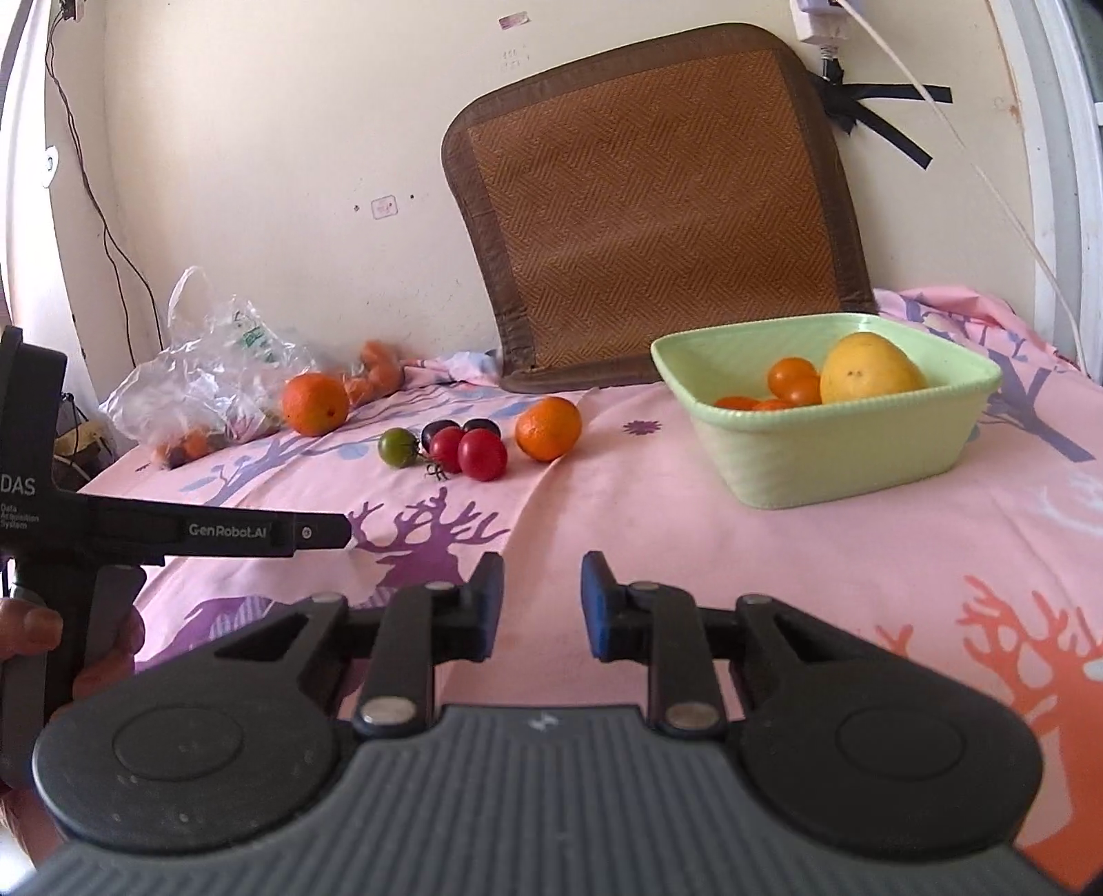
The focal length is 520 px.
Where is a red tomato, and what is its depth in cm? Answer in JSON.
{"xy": [484, 455], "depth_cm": 29.8}
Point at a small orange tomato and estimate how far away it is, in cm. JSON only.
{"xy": [786, 371], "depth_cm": 29.5}
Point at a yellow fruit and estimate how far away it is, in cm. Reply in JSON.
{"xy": [863, 365], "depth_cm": 20.6}
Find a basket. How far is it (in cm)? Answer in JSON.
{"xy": [825, 452], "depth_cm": 19.0}
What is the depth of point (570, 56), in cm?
41.2
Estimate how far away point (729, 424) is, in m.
0.190
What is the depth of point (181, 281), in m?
0.471
